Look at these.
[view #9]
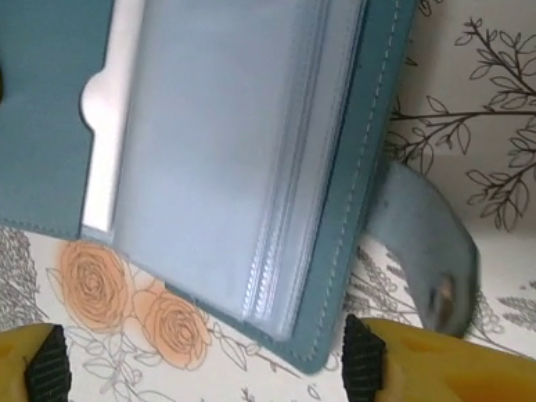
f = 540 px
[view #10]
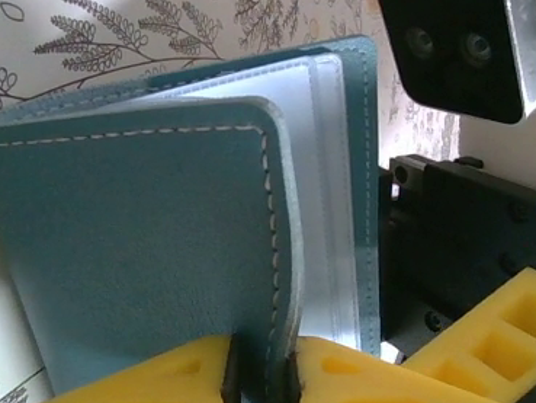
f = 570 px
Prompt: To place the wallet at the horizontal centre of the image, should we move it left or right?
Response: right

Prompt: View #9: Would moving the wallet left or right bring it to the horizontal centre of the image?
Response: right

